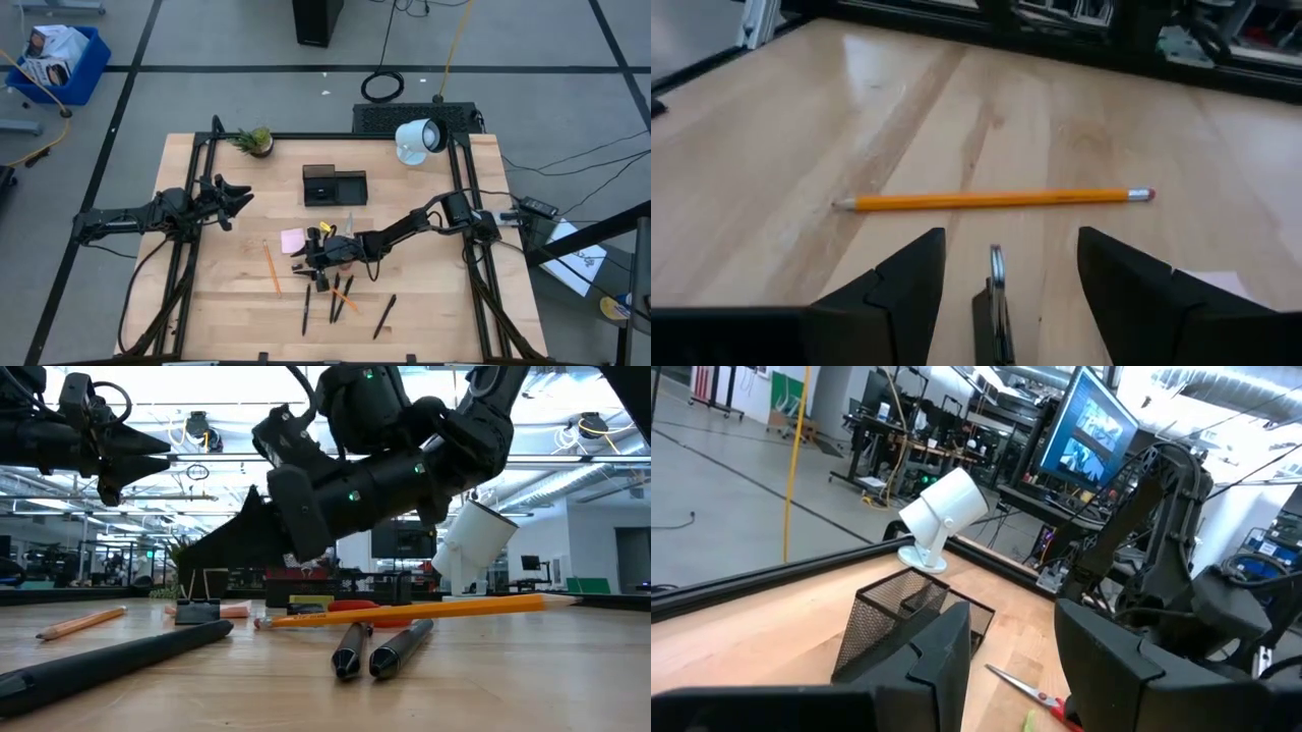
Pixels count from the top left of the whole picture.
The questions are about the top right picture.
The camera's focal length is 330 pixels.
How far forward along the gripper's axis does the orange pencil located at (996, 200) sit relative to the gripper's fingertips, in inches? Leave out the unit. 3
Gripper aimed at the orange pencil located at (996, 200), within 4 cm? yes
